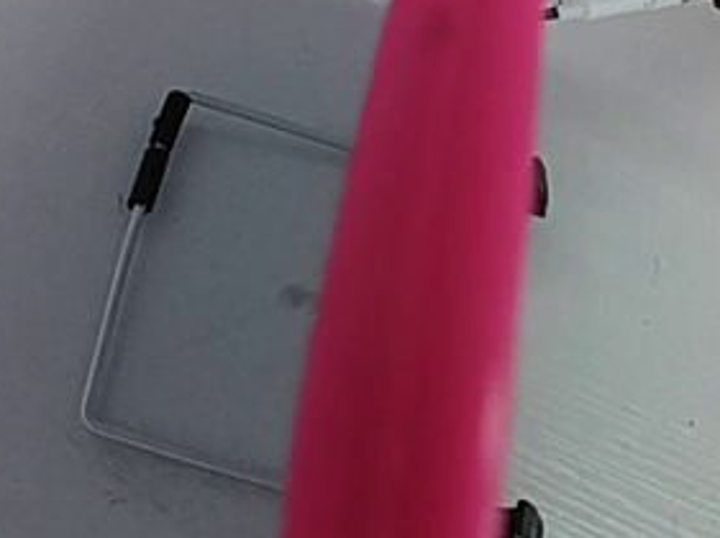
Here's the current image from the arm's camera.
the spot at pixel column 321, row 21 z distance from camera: 42.4 centimeters
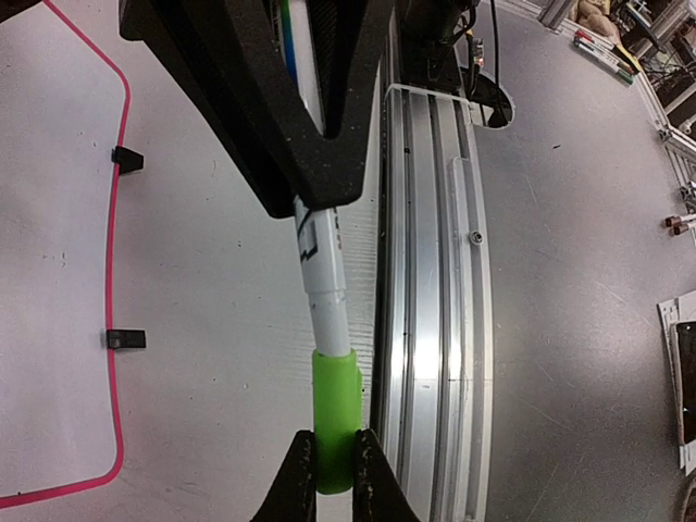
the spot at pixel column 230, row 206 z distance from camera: 30.0 centimeters
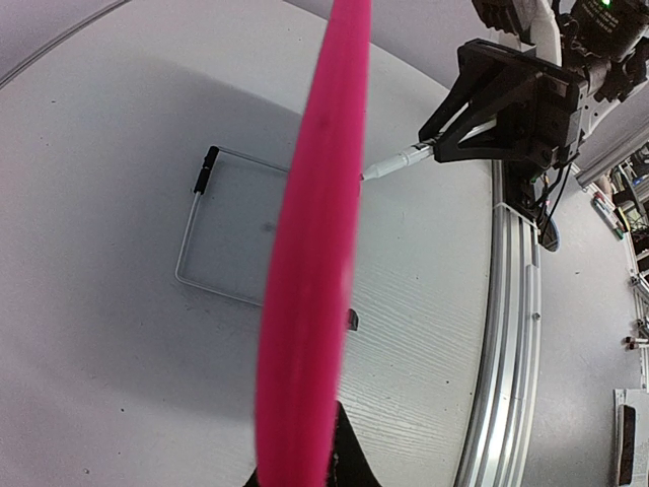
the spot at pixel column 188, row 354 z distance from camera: 26.3 centimeters
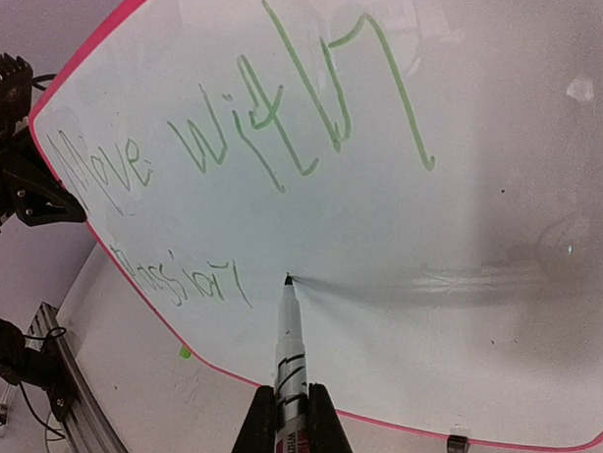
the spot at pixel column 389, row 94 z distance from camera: 7.2 centimeters
